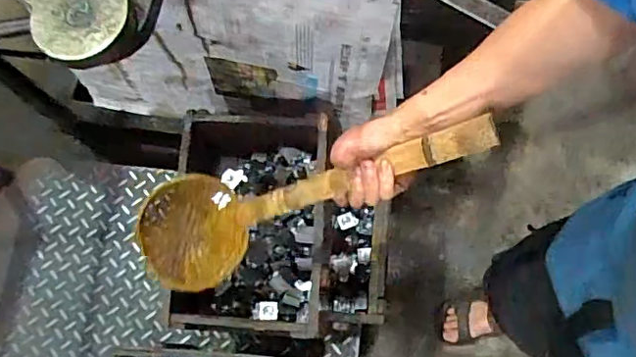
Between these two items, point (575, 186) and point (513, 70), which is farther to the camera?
point (575, 186)

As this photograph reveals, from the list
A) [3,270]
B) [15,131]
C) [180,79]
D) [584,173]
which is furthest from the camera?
[15,131]

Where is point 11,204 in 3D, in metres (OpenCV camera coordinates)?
(-0.683, 0.058, 1.257)

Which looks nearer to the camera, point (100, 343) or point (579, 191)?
point (100, 343)

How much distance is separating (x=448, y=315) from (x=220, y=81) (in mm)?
733

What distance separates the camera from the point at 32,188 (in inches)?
49.34

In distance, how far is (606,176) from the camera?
140.2 cm

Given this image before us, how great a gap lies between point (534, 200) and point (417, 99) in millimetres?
977

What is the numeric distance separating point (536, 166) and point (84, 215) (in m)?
1.073

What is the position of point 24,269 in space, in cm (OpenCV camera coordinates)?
(-63.3, 19.5, 121.3)

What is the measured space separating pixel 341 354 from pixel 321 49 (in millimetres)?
610

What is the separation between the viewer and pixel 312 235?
0.894 meters

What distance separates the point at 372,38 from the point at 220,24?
21.9cm

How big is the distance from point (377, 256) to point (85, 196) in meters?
0.672

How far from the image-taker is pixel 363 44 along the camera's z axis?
30.64 inches

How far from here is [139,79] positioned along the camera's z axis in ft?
3.248

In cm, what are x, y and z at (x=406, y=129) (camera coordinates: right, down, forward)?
(8.7, -4.8, 54.7)

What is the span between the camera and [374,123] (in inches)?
21.83

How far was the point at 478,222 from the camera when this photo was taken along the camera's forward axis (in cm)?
137.2

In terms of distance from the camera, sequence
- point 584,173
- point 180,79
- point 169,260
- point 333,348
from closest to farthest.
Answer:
1. point 169,260
2. point 180,79
3. point 333,348
4. point 584,173

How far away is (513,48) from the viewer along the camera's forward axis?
47.1cm

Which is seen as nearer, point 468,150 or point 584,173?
point 468,150

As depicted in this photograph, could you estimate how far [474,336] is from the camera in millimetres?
1261
